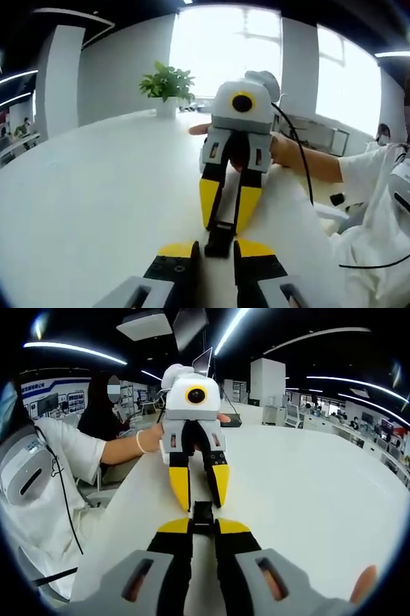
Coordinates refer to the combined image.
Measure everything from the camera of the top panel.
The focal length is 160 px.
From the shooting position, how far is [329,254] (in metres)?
0.084

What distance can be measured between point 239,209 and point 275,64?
2.331 m

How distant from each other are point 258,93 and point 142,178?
7.59 inches

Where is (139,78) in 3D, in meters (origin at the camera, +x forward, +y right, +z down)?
(2.189, -1.076, -1.265)

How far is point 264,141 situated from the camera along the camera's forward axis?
182mm

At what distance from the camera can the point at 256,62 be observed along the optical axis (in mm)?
1837

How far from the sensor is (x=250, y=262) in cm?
6.7

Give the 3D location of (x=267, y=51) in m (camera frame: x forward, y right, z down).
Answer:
(1.740, 0.859, -1.501)

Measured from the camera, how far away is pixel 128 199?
0.552 feet

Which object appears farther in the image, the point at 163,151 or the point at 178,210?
the point at 163,151

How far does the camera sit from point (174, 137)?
44.1 centimetres

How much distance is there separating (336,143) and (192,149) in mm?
2470

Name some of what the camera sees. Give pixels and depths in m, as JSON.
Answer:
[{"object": "buckle", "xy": [219, 237], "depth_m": 0.113}]

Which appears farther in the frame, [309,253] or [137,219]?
[137,219]

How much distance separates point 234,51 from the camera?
6.078ft

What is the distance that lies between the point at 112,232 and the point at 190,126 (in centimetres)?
52.7

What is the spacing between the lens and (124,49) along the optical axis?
2.047 meters

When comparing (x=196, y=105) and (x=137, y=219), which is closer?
(x=137, y=219)
